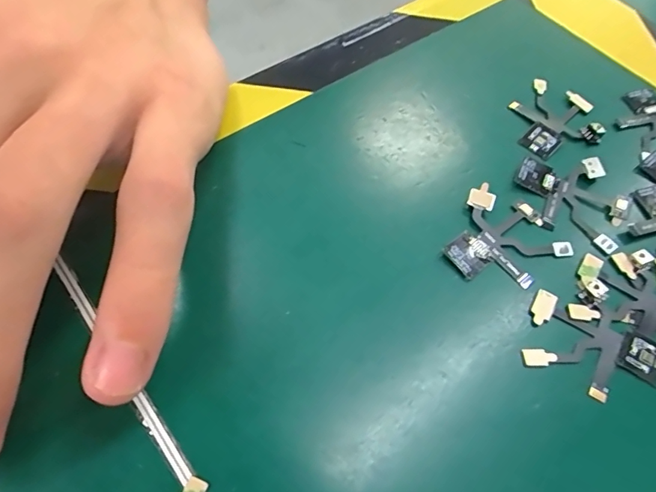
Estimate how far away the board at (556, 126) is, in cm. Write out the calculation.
Edges: (524, 148), (601, 124)
Physical size ≈ 2.9 cm
Size in the image = sqrt((601 - 524)^2 + (148 - 124)^2) = 81 px
Focal length ≈ 460 px
Distance from the camera = focal length * physical size / size in the image = 460 * 2.9 / 81 = 16.5 cm
